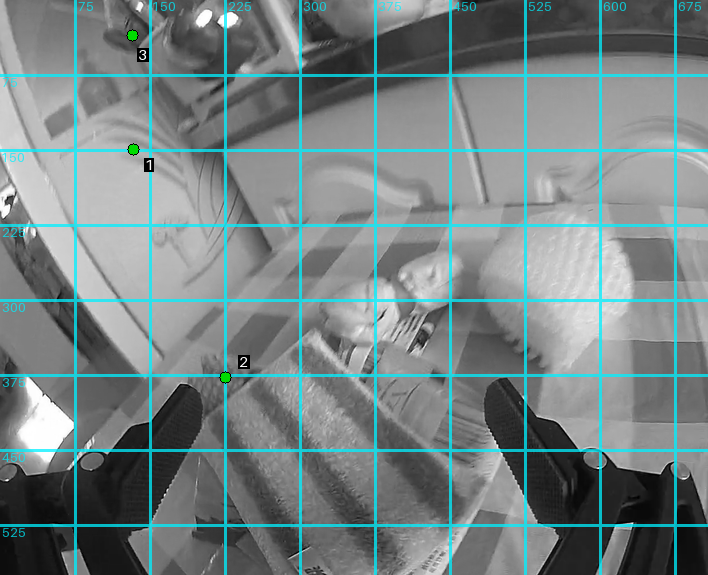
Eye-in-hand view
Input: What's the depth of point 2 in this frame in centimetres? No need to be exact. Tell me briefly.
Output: Estimated at 20 centimeters.
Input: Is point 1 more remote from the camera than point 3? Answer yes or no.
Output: Yes.
